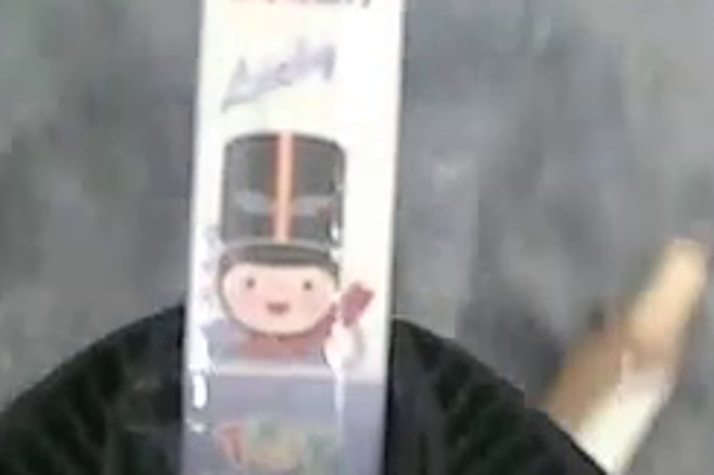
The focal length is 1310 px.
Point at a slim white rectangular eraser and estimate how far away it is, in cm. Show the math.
Position in the image: (304, 65)
Edge pixels: (189, 212), (393, 219)
Size in the image = √((393 − 189)² + (219 − 212)²) = 204 px
Physical size ≈ 1.9 cm
Distance = focal length × physical size / size in the image = 1310 × 1.9 / 204 = 12.2 cm
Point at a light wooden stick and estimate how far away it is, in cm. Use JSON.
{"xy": [633, 324], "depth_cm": 16.5}
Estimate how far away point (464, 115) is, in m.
0.165
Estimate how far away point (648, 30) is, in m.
0.164
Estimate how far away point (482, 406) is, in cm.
12.3
